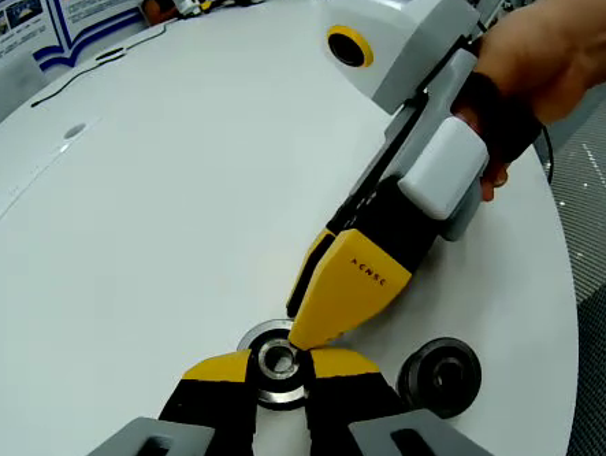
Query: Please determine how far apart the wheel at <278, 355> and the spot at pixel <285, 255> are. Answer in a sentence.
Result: A string stretched from the wheel at <278, 355> to the spot at pixel <285, 255> would measure 6.8 cm.
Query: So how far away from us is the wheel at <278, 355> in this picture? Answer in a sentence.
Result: In camera coordinates, the wheel at <278, 355> has a depth of 12.6 cm.
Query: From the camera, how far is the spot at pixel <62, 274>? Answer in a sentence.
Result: From the lens, the spot at pixel <62, 274> is about 16.6 cm away.
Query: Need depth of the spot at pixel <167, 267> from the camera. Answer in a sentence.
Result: The spot at pixel <167, 267> lies at roughly 17.3 cm from the camera.
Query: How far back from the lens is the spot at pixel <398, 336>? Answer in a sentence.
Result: The camera is separated from the spot at pixel <398, 336> by 14.5 cm.
